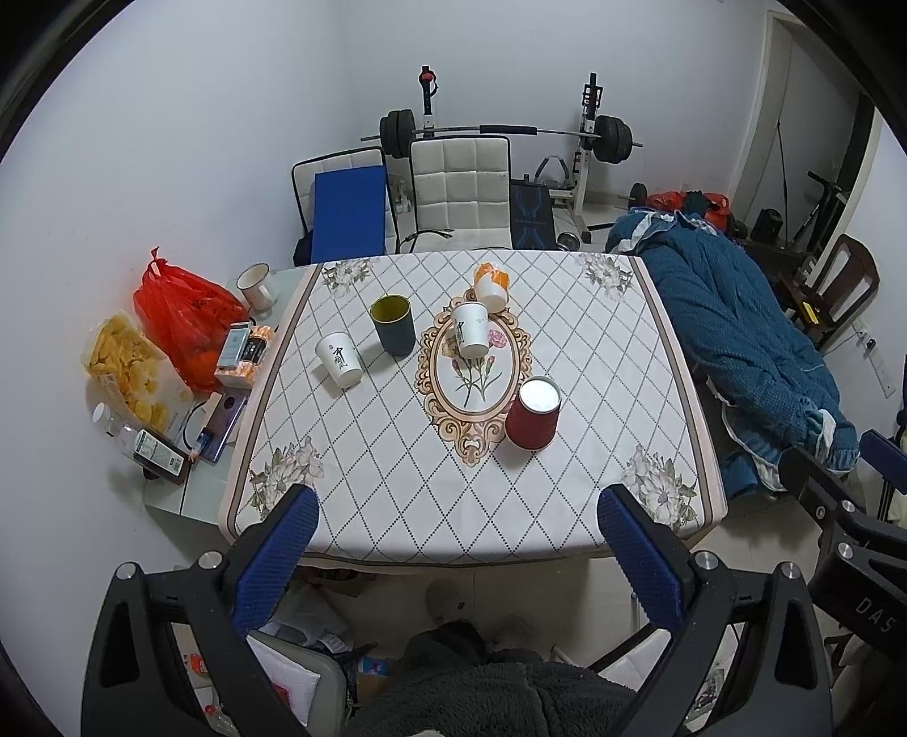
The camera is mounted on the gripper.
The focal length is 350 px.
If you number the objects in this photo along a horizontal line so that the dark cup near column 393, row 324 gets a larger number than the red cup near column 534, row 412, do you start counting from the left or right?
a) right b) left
a)
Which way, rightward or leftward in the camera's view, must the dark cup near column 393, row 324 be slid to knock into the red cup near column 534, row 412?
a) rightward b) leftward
a)
